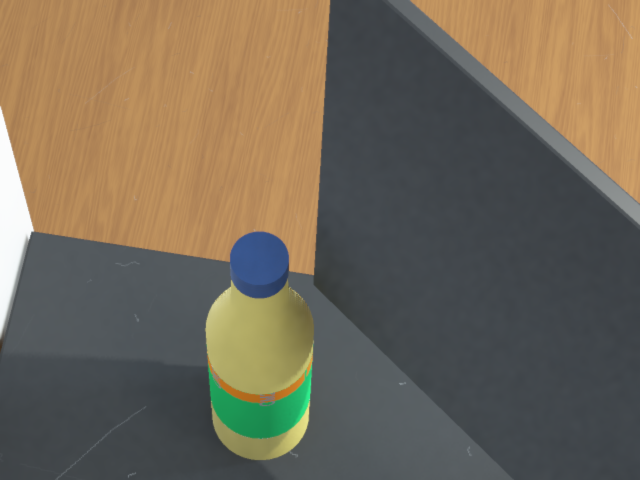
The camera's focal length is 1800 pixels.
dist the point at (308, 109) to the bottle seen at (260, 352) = 38.0 in
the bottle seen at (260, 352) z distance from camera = 38.0 in
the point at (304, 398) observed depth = 41.4 in
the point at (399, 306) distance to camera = 36.1 in
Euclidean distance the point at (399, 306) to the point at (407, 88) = 8.0 in
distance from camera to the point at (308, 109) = 75.2 in
